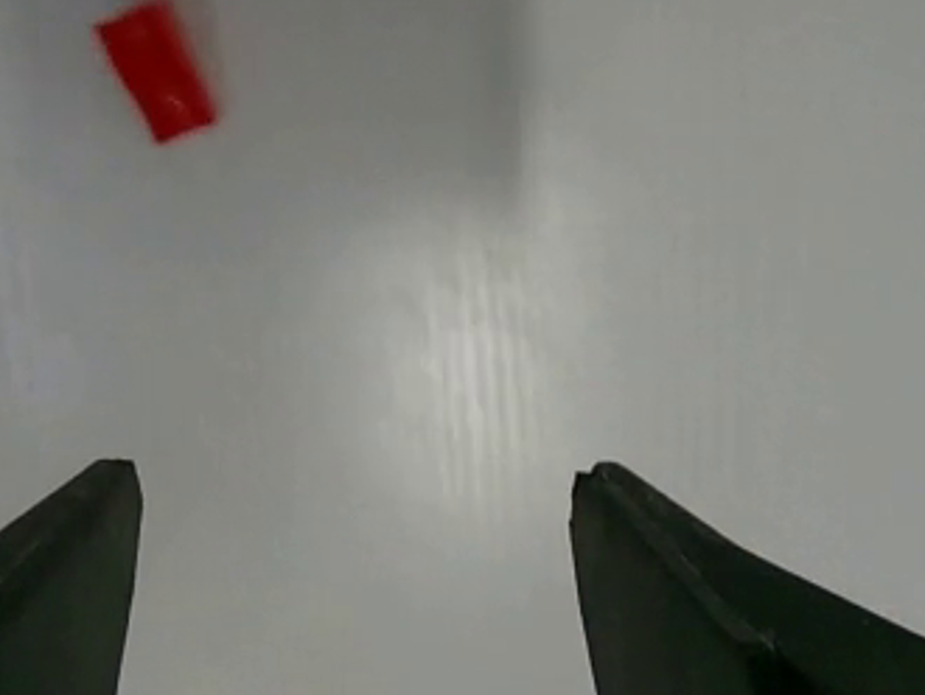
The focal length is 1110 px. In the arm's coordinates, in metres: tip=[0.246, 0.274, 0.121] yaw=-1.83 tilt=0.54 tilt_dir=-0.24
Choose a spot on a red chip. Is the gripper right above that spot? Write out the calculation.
Red chip: pixel (144, 40)
Where the gripper would land: (363, 244)
Offset right in the image: about -0.051 m
Offset up in the image: about 0.051 m
Image right, in the arm's axes = (cos(yaw), sin(yaw)) = (cos(-1.83), sin(-1.83)) = (-0.256, -0.967)
Image up, in the arm's axes = (-sin(yaw), cos(yaw)) = (0.967, -0.256)
Move = offset right * image right + offset up * image up = -0.051 * (-0.256, -0.967) + 0.051 * (0.967, -0.256) = (0.062, 0.036) m
Goal = tip + move = (0.246, 0.274) + (0.062, 0.036) = (0.308, 0.310) m
Distance to move = sqrt(0.062^2 + 0.036^2) = 0.072 m
Lined up (within 0.02 m)? 0.072 >= 0.02, so no
